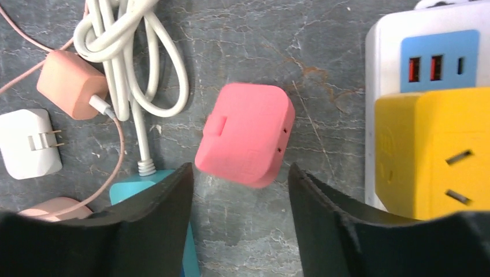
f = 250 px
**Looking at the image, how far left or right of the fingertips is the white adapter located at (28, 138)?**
From here, 20.1cm to the left.

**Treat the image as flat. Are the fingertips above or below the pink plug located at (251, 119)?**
In the image, the fingertips are below the pink plug located at (251, 119).

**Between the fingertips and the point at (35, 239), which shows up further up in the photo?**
The fingertips are further up in the photo.

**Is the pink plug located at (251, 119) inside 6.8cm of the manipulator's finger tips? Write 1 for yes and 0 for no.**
1

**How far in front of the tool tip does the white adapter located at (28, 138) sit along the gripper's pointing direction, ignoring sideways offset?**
I'd say 6.5cm.

